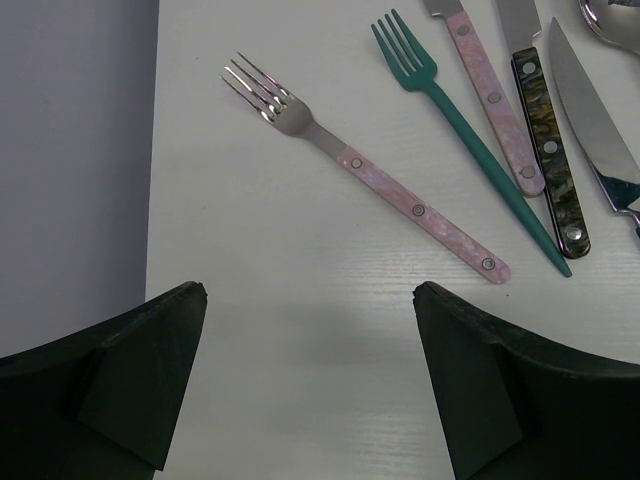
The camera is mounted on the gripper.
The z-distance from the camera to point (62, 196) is 25.8 centimeters.
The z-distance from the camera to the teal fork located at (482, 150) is 21.0 centimeters.
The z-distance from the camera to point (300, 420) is 22.9 centimeters.
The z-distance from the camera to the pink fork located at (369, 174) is 22.8 centimeters.
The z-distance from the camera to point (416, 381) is 21.0 centimeters.
